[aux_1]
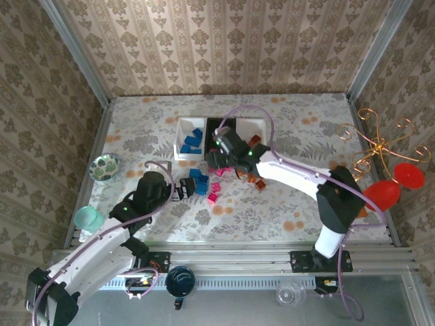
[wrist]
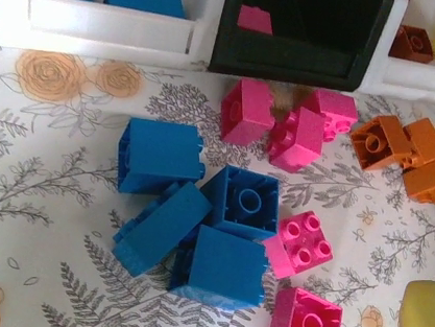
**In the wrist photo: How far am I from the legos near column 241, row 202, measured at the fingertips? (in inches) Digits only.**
5.1

